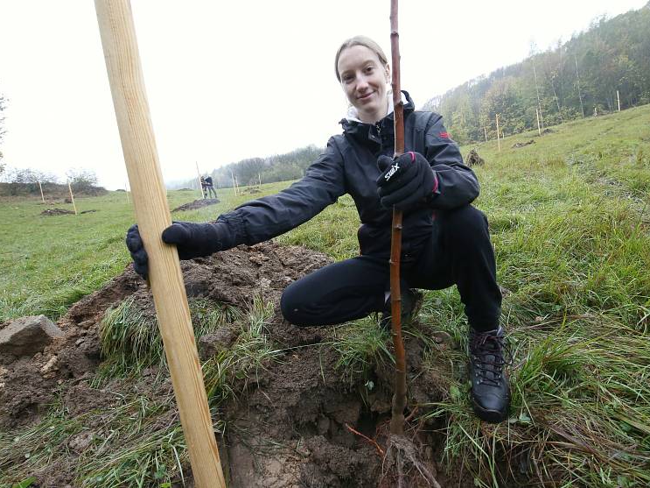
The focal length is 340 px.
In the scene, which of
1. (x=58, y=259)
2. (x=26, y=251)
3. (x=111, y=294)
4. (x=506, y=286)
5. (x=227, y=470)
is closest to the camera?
(x=227, y=470)

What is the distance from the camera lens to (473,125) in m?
35.1

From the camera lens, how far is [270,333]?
212cm

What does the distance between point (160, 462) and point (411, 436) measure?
109 cm

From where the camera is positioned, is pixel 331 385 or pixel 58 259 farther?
pixel 58 259

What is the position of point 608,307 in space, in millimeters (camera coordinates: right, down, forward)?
(1688, 375, 2007)

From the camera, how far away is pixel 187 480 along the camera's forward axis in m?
1.45

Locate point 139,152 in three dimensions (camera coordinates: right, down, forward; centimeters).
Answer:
(-60, -30, 114)

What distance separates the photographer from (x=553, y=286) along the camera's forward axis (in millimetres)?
2196

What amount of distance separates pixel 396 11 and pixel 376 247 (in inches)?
44.8

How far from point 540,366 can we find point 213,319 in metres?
1.91

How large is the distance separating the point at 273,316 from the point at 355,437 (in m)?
0.88

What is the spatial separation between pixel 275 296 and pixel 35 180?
126 feet

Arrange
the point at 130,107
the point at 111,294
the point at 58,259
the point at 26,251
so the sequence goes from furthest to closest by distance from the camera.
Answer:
the point at 26,251, the point at 58,259, the point at 111,294, the point at 130,107

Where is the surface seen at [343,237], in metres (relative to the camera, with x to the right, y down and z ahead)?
(0.23, -0.08, 4.28)

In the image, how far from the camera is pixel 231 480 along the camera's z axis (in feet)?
5.06

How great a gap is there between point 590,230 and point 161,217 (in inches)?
122

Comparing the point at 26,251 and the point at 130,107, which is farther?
the point at 26,251

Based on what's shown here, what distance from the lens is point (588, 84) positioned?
133ft

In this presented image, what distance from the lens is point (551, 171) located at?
6649 mm

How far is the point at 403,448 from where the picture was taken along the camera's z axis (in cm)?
144

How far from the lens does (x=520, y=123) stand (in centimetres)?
3348

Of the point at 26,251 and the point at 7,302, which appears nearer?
the point at 7,302
